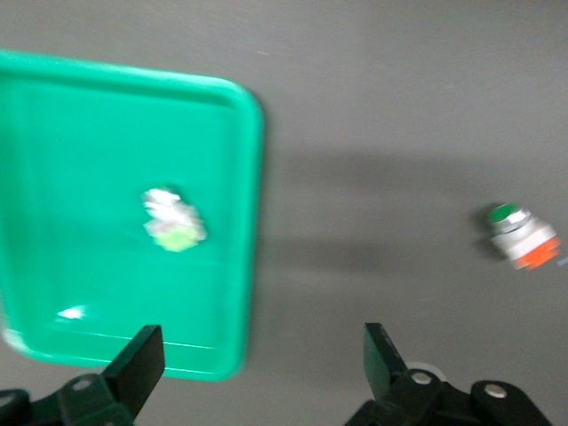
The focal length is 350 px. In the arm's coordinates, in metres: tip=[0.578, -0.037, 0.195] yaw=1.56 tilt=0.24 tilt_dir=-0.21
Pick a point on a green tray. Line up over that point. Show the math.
Green tray: at (95, 135)
Spot straight below the gripper: (285, 215)
Gap right in the picture ≈ -0.183 m
Gap up in the picture ≈ 0.084 m
Picture right, in the arm's axes = (cos(yaw), sin(yaw)) = (cos(1.56), sin(1.56)) = (0.011, 1.000)
Picture up, in the arm's axes = (-sin(yaw), cos(yaw)) = (-1.000, 0.011)
Move = gap right * picture right + gap up * picture up = -0.183 * (0.011, 1.000) + 0.084 * (-1.000, 0.011) = (-0.086, -0.182) m
Target = tip + move = (0.578, -0.037) + (-0.086, -0.182) = (0.492, -0.219) m
Length of the move = sqrt((-0.086)^2 + (-0.182)^2) = 0.201 m
Lined up already (within 0.02 m)? 0.201 >= 0.02, so no
